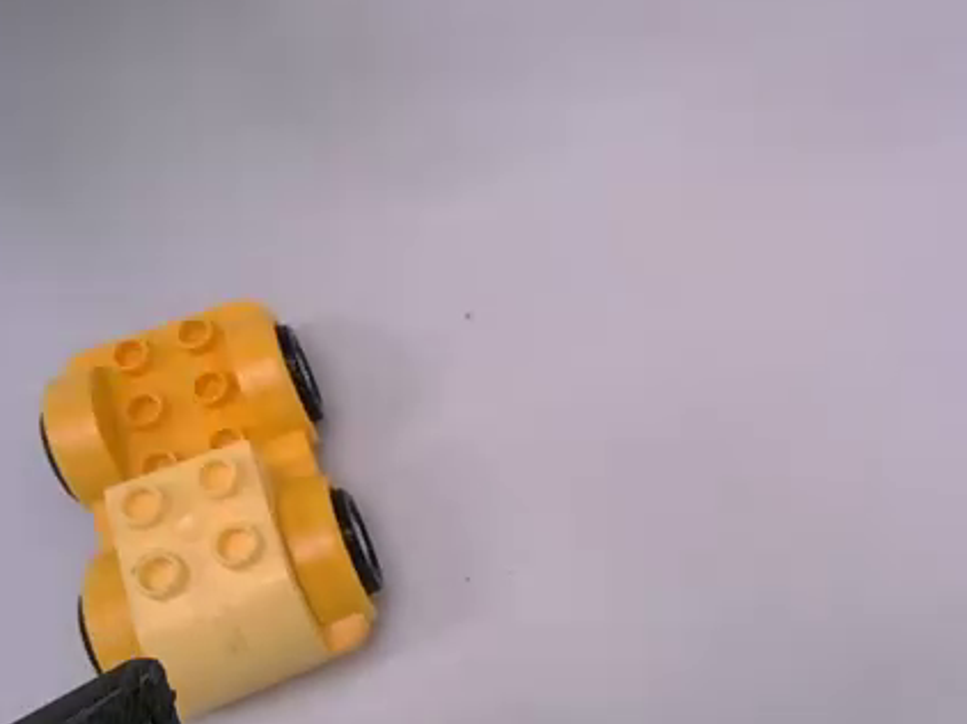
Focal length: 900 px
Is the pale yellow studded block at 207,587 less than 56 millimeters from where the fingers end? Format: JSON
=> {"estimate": false}
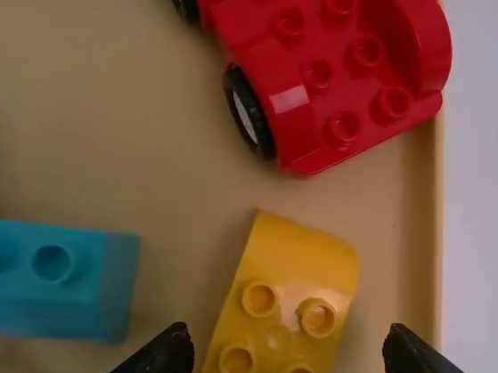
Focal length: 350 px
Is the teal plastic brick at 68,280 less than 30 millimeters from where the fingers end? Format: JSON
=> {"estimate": false}
